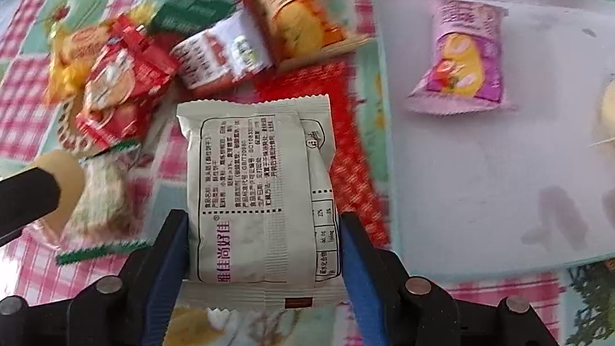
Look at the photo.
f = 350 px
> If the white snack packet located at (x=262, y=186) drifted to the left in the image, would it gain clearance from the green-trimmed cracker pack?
No.
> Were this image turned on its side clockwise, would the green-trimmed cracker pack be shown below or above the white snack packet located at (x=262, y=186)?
Above.
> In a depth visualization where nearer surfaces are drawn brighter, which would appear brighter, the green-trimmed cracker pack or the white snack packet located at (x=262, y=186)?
The white snack packet.
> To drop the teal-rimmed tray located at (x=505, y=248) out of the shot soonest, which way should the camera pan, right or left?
Left.
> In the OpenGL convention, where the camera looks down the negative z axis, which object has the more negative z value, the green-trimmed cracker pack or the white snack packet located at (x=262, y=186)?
The green-trimmed cracker pack.
